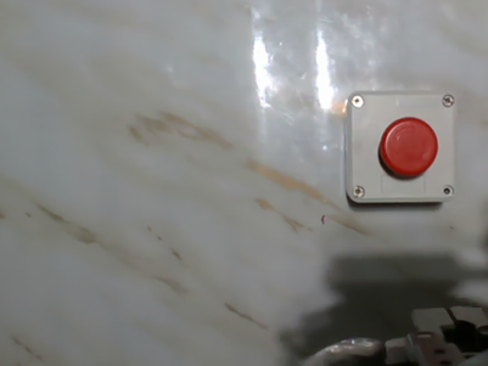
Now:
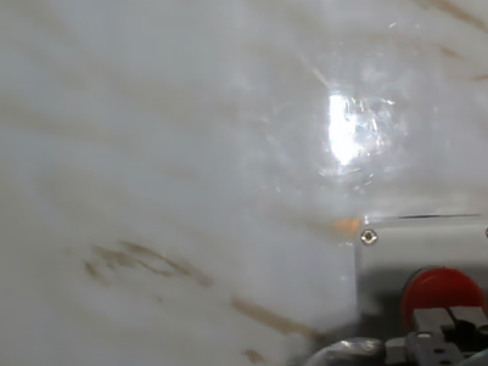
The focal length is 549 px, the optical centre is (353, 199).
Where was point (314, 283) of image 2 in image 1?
[310, 150]
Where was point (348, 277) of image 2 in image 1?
[339, 144]
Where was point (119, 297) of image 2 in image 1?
[157, 155]
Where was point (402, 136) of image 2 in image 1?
[382, 36]
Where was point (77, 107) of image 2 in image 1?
[123, 1]
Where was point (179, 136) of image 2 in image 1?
[206, 29]
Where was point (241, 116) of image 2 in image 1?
[256, 14]
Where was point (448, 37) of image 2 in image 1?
out of view
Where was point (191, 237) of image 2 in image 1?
[215, 110]
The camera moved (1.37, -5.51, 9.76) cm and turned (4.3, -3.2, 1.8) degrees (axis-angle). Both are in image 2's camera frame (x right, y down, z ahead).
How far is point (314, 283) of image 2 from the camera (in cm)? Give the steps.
Match in image 1: (310, 150)
Lens distortion: small
With the camera's turn undone = (310, 150) rotated by (-4.3, 3.2, -1.8) degrees = (340, 192)
Parallax in y = 192 - 283 = -91 px
Pixels from centre = 192 - 199 = -7 px
Depth = (focal length · move down - pixels from centre · move ahead) / parallax = (549 · (-5.51) - (-7) · 9.76) / (-91) = (-3024.99 - (-68.32)) / (-91) = -2956.67 / (-91) = 32.5 cm
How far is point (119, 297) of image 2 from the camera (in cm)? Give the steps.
Match in image 1: (157, 155)
Lens distortion: small
With the camera's turn undone = (157, 155) rotated by (-4.3, 3.2, -1.8) degrees = (191, 202)
Parallax in y = 202 - 297 = -95 px
Pixels from centre = 202 - 199 = 3 px
Depth = (focal length · move down - pixels from centre · move ahead) / parallax = (549 · (-5.51) - 3 · 9.76) / (-95) = (-3024.99 - 29.28) / (-95) = -3054.27 / (-95) = 32.2 cm
